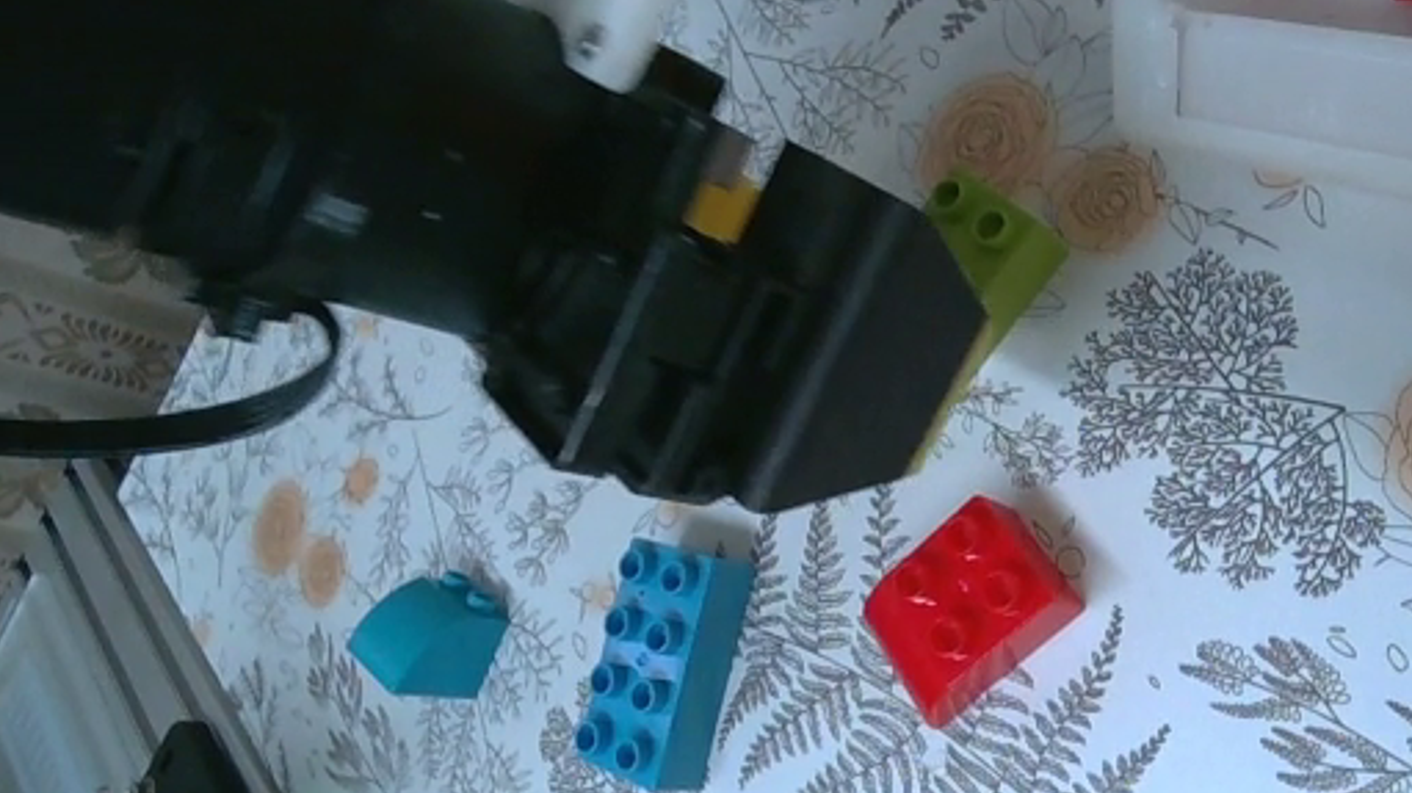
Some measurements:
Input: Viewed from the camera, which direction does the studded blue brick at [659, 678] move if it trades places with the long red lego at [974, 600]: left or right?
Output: Right.
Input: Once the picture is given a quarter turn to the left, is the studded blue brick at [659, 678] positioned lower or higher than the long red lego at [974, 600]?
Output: Lower.
